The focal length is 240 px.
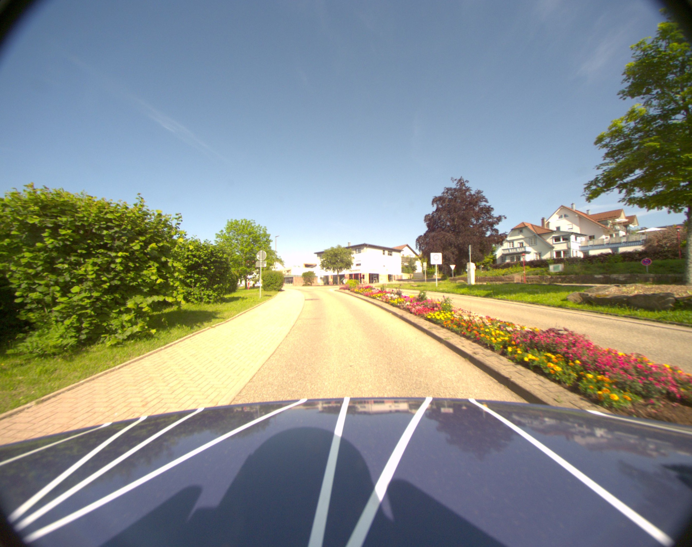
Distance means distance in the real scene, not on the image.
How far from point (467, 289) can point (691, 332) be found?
11.5m

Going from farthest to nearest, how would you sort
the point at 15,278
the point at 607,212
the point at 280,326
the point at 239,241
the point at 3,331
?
1. the point at 607,212
2. the point at 239,241
3. the point at 280,326
4. the point at 3,331
5. the point at 15,278

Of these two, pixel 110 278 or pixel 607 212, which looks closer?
pixel 110 278

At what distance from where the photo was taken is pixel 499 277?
31.9 metres

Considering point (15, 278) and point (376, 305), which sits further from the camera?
point (376, 305)

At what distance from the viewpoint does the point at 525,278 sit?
29755mm

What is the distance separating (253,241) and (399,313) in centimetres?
3395

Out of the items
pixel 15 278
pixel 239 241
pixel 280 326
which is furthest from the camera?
pixel 239 241

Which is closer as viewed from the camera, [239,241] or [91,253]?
[91,253]

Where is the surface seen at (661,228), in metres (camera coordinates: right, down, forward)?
(48.03, -7.30, 37.13)

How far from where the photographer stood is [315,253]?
6791 centimetres

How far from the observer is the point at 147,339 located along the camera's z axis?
17.2 ft

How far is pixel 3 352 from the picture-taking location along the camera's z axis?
4.85 m

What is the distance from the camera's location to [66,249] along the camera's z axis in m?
4.15

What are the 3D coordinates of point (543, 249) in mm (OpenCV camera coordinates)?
(35001, -4801, 43394)

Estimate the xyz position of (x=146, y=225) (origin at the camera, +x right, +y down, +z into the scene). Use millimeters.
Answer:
(-4852, -1225, 5866)

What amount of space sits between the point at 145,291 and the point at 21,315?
2681mm

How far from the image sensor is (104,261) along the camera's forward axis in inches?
180

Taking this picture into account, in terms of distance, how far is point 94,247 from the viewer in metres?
4.49

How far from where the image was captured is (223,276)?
1173 centimetres

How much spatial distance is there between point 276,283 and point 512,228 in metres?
46.7

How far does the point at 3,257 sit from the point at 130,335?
2.96 meters

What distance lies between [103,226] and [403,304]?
9214 millimetres
